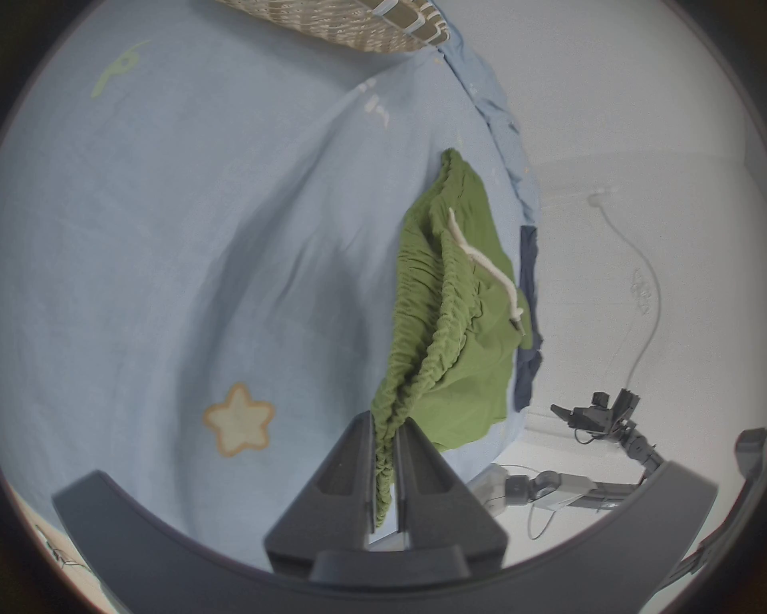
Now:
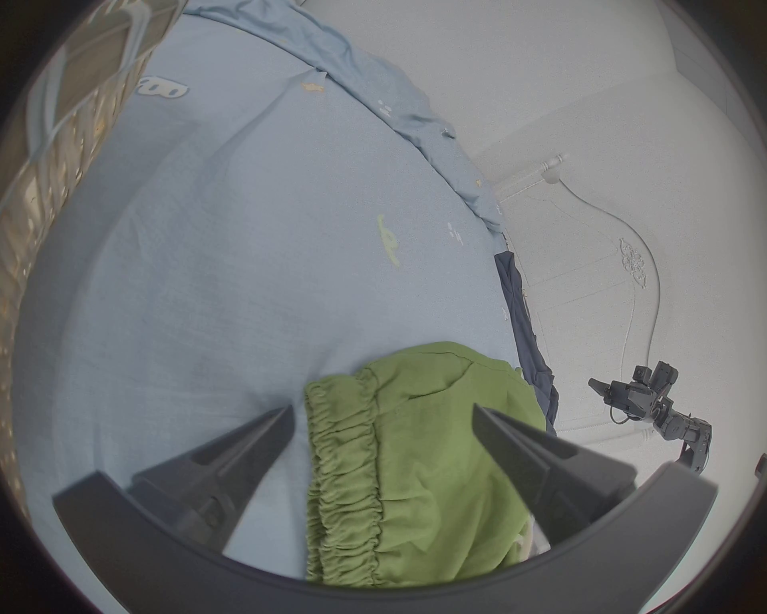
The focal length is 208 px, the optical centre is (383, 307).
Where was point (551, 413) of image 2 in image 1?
[533, 369]
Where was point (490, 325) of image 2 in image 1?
[503, 239]
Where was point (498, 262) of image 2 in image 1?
[522, 231]
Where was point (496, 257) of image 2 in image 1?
[522, 227]
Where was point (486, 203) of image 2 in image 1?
[527, 189]
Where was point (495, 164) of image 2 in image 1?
[551, 177]
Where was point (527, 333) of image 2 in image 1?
[530, 293]
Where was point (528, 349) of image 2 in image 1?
[528, 305]
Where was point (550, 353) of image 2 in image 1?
[545, 341]
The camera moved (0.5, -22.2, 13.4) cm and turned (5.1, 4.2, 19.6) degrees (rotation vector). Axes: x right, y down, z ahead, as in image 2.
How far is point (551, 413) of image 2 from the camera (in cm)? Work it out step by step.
Match in image 1: (533, 369)
Lens distortion: too large to triangulate
Depth by eye ≈ 45.7 cm
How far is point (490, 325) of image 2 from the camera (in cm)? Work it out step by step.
Match in image 1: (503, 239)
Lens distortion: too large to triangulate
Depth by eye ≈ 31.3 cm
